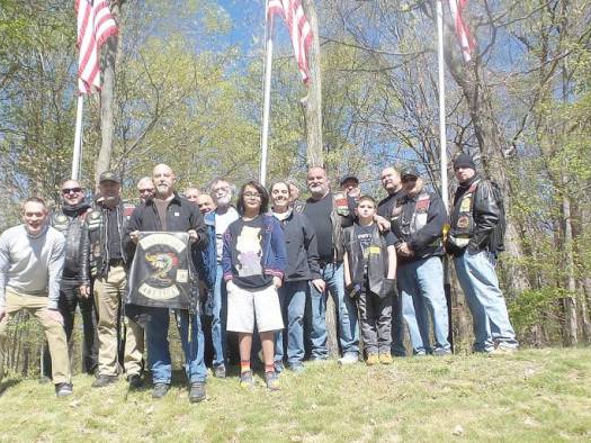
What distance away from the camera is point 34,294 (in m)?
5.97

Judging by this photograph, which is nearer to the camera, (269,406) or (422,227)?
(269,406)

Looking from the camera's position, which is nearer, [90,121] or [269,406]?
[269,406]

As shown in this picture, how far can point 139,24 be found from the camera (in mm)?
17743

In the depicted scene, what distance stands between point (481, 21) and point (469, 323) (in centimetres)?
817

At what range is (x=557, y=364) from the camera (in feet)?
17.8

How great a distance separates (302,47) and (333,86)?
13660mm

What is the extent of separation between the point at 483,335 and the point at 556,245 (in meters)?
8.62

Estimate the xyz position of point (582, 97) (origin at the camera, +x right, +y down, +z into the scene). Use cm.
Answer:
(659, -286, 1254)

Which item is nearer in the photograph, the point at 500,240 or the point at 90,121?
the point at 500,240

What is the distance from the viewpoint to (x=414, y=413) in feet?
15.2

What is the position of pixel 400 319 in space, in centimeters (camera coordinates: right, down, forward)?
(126, 119, 648)

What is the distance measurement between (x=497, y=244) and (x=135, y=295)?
394cm

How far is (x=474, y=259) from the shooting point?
6036 millimetres

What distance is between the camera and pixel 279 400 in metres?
5.12

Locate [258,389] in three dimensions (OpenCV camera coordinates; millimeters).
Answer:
(-380, 1709, 5383)

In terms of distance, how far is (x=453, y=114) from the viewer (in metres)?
17.1

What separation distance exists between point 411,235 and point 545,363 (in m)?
1.89

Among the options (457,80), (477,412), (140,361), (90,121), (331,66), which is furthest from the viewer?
(331,66)

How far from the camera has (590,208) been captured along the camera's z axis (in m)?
13.7

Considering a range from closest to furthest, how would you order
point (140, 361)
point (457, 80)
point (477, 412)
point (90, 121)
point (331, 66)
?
point (477, 412) → point (140, 361) → point (457, 80) → point (90, 121) → point (331, 66)

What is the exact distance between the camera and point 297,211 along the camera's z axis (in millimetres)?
6387

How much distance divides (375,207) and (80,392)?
3985 mm
